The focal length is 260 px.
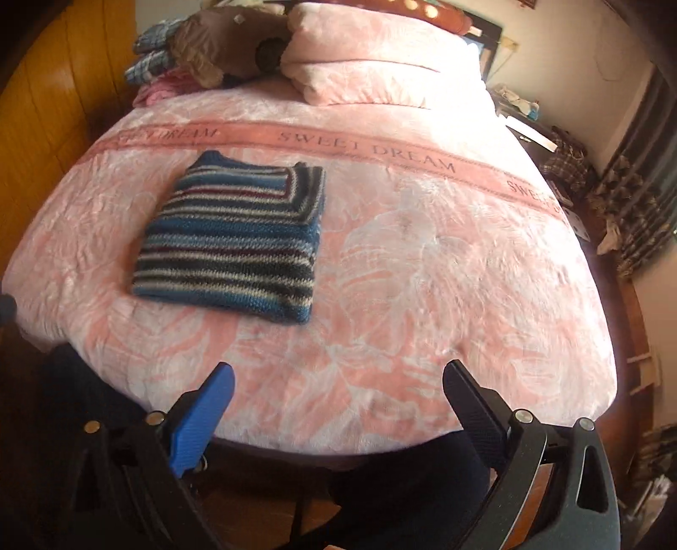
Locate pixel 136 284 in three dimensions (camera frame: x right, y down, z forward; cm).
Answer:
(-26.9, -0.6, 26.8)

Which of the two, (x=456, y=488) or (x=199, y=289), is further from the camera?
(x=199, y=289)

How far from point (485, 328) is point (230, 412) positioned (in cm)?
35.2

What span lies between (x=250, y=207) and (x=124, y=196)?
0.36 metres

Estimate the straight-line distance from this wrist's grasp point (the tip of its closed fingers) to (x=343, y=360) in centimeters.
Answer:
16.7

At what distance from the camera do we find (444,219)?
0.43m

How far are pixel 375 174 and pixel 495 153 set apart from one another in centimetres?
50.5

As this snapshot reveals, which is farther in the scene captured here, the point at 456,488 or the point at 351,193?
the point at 351,193

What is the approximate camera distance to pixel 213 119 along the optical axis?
542 millimetres

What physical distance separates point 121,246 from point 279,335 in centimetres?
33.2

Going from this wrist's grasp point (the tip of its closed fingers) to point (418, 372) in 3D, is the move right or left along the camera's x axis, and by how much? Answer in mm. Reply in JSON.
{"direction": "right", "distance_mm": 95}

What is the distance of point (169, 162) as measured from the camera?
444 millimetres

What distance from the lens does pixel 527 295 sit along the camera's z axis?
374mm

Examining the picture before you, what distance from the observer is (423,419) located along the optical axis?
0.25 metres

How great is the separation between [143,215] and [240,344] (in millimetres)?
324

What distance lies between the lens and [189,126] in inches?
20.54

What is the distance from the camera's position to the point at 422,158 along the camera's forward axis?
529mm

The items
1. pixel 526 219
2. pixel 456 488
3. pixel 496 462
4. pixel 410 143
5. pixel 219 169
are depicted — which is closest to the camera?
pixel 496 462

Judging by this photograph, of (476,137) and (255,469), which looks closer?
(255,469)

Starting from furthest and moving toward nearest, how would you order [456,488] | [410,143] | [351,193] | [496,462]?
[410,143], [351,193], [456,488], [496,462]

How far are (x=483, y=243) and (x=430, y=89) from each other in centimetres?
61.5

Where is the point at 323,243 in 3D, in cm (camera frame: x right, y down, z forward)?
(-2.2, -6.5, 37.0)

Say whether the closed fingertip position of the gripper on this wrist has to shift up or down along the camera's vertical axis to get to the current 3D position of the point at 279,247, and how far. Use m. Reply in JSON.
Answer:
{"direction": "up", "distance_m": 0.083}

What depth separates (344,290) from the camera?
13.28 inches

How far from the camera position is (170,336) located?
0.889 feet

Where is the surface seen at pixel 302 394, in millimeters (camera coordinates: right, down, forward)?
(-39, 114, 262)

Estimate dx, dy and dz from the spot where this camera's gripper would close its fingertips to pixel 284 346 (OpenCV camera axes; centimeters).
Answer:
(-6.4, 3.1, 16.2)
